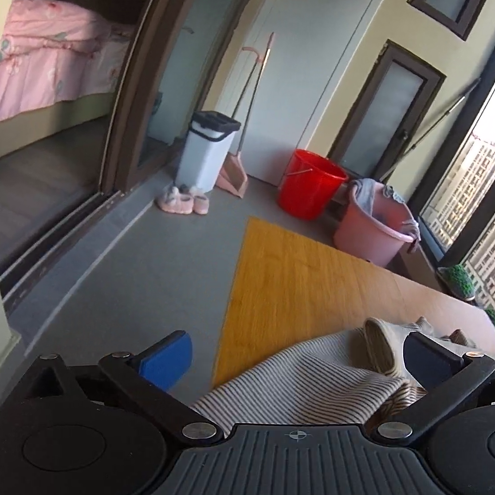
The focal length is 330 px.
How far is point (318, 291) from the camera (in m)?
0.44
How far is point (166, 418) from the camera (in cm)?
6.5
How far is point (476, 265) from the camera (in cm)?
144.9
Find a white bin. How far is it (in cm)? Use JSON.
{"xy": [210, 136], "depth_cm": 141.8}
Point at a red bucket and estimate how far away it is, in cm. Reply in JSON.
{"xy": [311, 182], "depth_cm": 179.7}
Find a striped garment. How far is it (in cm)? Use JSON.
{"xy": [343, 376], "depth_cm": 28.9}
